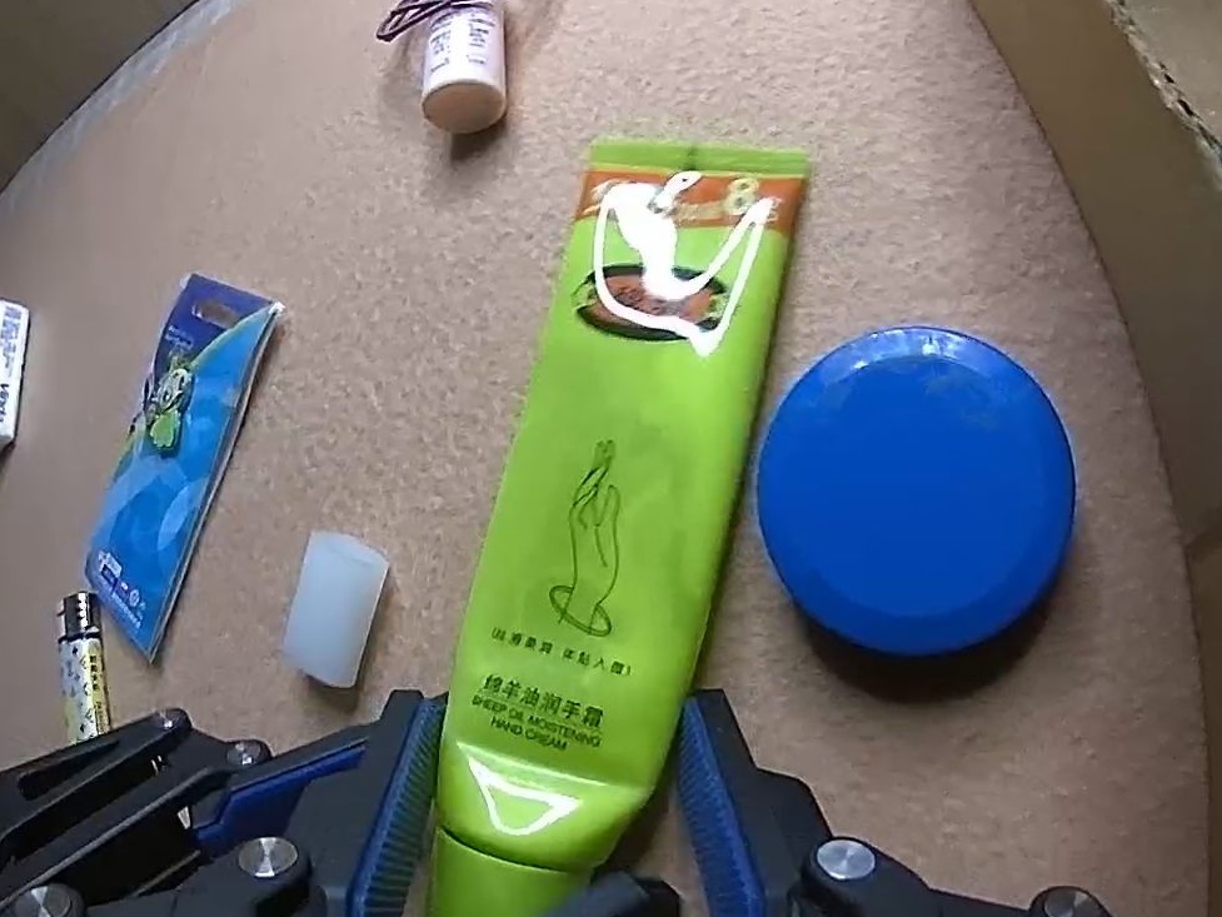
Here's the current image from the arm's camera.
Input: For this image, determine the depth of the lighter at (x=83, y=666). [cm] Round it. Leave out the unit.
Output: 22
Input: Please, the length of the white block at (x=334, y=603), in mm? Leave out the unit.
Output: 33
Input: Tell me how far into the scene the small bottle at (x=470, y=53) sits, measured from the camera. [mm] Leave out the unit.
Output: 162
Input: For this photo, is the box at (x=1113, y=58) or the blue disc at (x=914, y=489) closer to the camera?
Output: box
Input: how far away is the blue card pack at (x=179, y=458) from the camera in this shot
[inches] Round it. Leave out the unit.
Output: 8
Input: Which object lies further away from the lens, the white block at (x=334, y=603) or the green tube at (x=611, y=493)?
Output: white block
